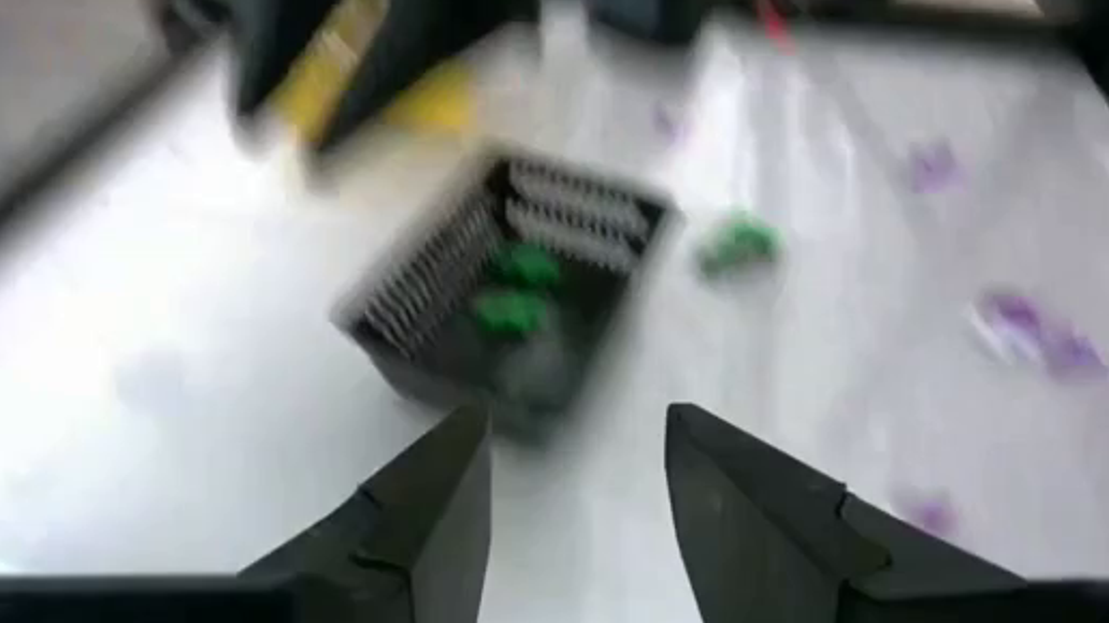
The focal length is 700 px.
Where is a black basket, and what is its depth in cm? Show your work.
Location: (562, 209)
Opposite edges: (416, 237), (605, 334)
Span in pixels = sqrt((605 - 416)**2 + (334 - 237)**2) = 212 px
Physical span ~ 11.3 cm
Depth = focal length * physical span / span in pixels = 700 * 11.3 / 212 = 37.3 cm
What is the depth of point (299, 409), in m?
0.340
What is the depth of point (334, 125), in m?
0.193
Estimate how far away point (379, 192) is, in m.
0.458
